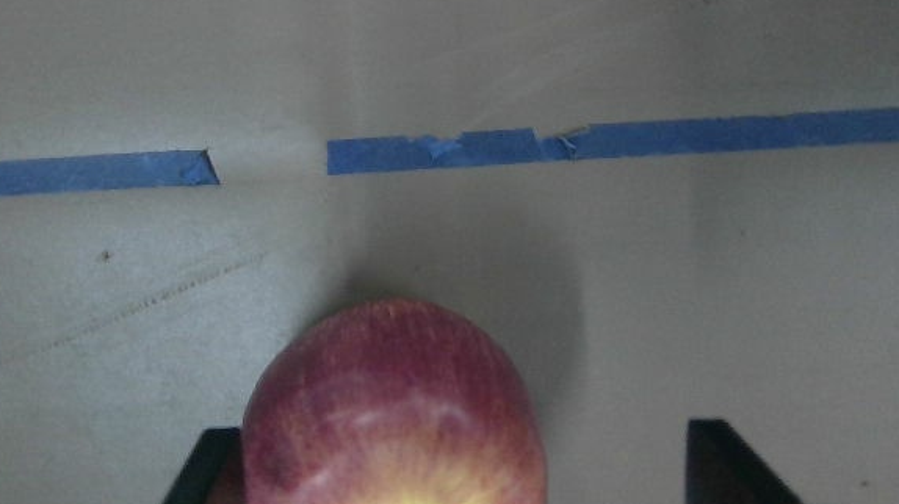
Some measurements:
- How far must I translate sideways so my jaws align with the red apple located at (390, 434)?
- 15 mm left
